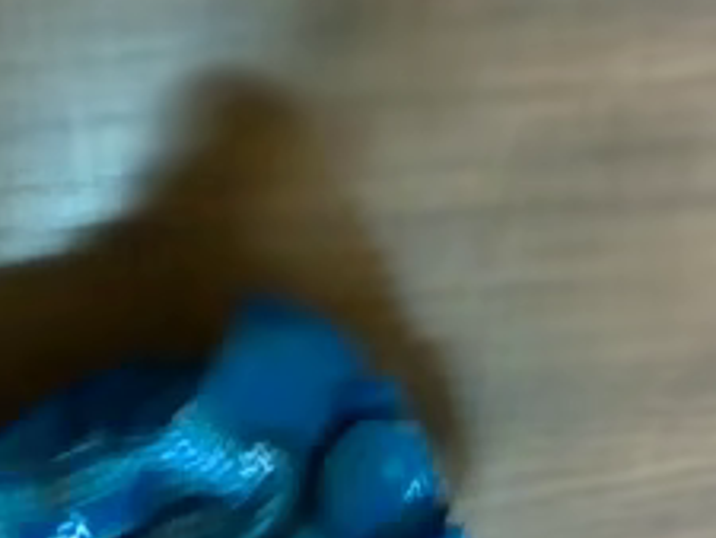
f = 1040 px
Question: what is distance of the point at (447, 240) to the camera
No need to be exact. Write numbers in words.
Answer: four inches

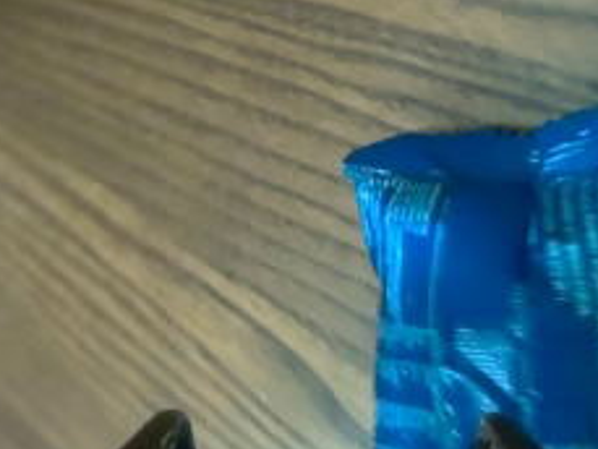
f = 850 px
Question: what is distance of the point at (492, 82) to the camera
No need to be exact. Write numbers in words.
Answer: seven inches

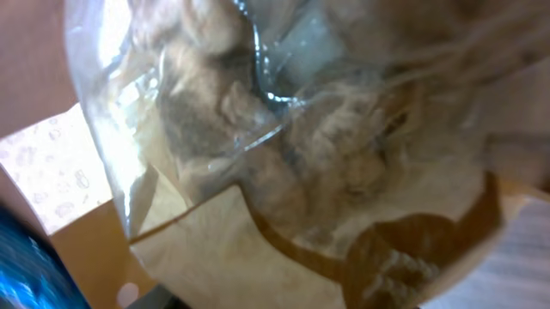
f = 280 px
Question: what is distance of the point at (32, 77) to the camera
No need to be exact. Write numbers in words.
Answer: five inches

